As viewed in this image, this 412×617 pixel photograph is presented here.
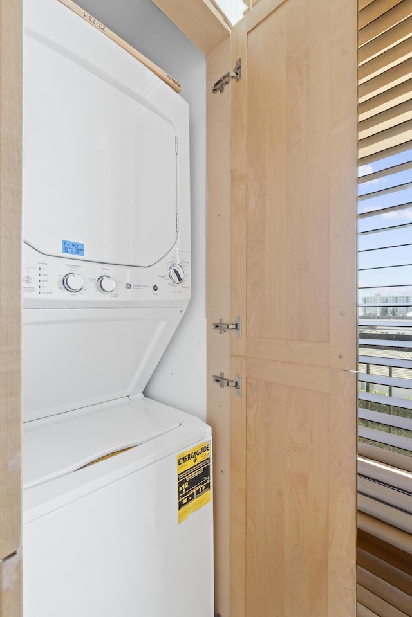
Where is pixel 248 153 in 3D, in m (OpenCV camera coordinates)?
(0.18, -0.65, 1.27)

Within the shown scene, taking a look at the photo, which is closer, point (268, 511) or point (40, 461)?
point (40, 461)

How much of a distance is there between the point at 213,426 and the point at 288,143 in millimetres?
1229

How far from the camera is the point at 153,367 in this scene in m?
1.54

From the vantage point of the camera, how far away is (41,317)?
97 cm

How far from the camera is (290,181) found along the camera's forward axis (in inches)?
44.9

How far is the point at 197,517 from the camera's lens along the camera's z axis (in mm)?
1187

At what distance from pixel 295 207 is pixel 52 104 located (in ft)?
2.88

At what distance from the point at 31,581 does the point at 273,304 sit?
3.51ft

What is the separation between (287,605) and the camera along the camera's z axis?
112cm

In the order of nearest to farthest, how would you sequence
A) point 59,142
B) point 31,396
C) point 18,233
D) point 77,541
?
point 18,233 < point 77,541 < point 59,142 < point 31,396

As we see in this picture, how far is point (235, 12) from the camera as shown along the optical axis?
135 cm

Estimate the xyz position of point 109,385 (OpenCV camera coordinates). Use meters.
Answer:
(-0.45, 0.35, 1.39)

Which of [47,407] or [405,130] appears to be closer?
[405,130]

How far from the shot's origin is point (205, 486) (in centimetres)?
123

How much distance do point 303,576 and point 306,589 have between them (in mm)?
38

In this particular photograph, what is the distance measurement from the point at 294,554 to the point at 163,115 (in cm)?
181

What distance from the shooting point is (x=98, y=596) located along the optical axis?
0.86m

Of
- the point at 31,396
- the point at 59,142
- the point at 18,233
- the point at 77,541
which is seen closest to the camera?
the point at 18,233

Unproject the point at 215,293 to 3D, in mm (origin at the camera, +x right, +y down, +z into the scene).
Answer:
(43, -70, 1402)

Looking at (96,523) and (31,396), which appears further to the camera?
(31,396)

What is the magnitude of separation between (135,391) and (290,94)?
4.82ft

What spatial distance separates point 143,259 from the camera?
1.23 metres
